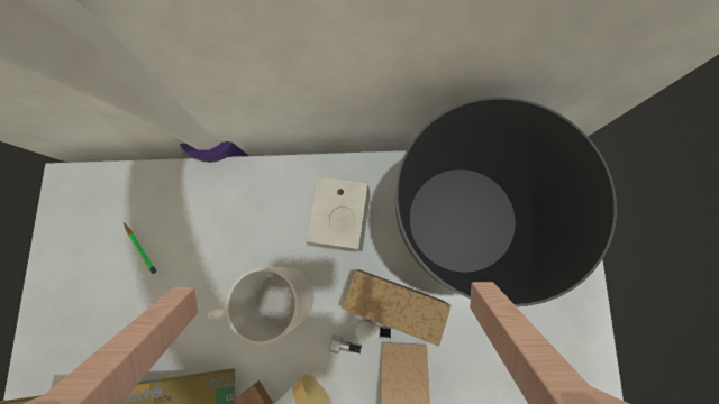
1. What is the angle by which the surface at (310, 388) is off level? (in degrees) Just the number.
89
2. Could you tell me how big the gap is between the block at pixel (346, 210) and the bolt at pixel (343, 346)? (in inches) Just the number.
4.3
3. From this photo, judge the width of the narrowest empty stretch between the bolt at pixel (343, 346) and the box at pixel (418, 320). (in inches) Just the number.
1.5
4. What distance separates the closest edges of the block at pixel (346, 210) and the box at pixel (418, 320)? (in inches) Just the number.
0.9
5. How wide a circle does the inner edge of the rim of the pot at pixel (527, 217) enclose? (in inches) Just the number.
7.1
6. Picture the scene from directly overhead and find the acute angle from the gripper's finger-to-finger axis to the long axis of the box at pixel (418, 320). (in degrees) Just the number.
21
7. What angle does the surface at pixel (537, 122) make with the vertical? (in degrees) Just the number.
2
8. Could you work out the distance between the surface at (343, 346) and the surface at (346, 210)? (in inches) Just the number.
6.7
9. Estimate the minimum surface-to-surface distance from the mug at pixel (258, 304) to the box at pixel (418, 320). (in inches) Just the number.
1.7
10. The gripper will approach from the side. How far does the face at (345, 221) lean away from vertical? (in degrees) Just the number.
89
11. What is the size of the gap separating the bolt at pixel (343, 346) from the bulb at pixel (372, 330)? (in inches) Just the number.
0.2
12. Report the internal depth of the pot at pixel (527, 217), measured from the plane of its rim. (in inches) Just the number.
6.1
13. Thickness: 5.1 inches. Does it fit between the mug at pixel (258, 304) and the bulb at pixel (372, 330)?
No
